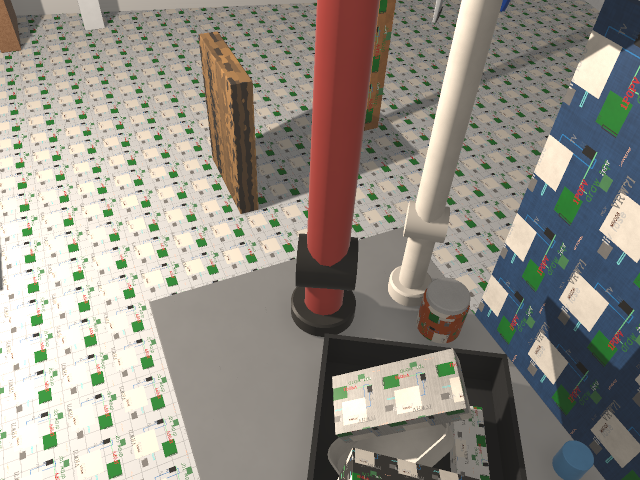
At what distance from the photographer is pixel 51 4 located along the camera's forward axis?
3.481 meters

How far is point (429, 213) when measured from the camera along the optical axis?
2.916 feet

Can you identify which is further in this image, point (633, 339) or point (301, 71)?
point (301, 71)

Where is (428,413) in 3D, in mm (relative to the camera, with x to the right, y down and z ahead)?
(148, 237, 737)

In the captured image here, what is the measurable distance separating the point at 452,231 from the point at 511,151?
2.321ft

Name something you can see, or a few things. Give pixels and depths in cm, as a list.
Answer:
- cylinder [573,460]: 79.3 cm
- jar [443,310]: 91.6 cm

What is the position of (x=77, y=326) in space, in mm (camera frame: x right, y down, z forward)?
(-821, 293, 1829)

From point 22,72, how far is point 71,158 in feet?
2.992

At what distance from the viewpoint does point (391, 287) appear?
1.036 metres

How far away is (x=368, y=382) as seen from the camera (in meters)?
0.802

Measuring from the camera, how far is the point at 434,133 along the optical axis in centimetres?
80.1

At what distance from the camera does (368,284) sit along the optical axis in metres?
1.074

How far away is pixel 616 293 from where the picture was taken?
115.8 cm

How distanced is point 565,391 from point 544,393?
0.088m

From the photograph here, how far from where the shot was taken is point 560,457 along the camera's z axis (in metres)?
0.808

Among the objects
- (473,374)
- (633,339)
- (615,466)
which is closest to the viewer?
(473,374)

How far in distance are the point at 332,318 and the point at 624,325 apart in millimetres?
662

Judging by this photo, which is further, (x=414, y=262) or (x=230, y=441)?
(x=414, y=262)
